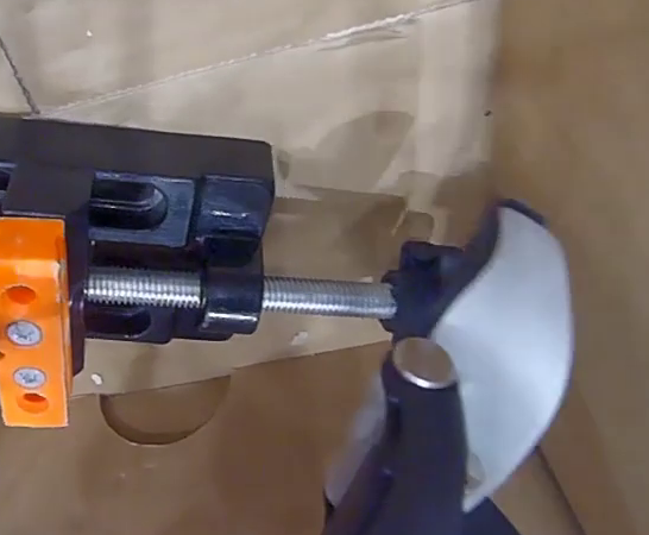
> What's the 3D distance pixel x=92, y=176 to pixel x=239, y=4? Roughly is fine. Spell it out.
five centimetres
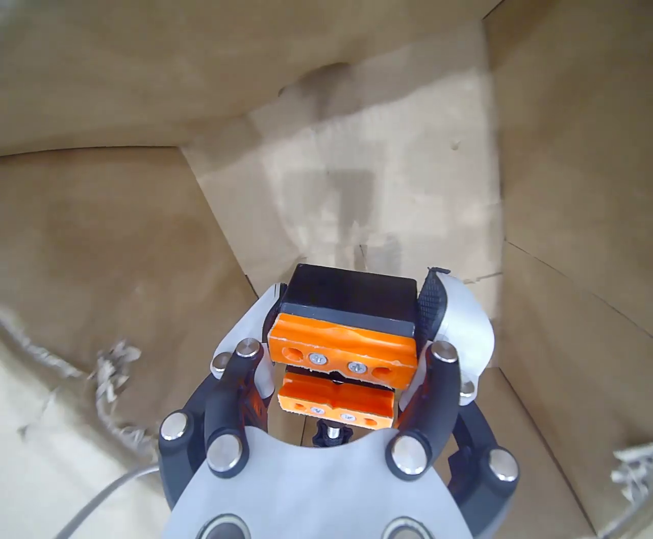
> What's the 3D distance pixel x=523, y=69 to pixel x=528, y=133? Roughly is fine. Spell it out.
three centimetres
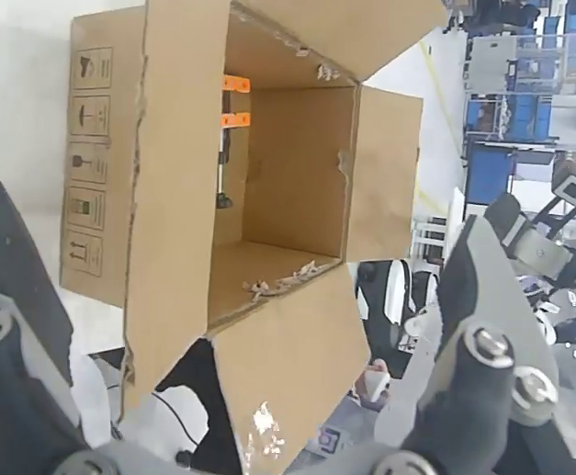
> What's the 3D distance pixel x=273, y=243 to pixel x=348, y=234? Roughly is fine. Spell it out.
eleven centimetres
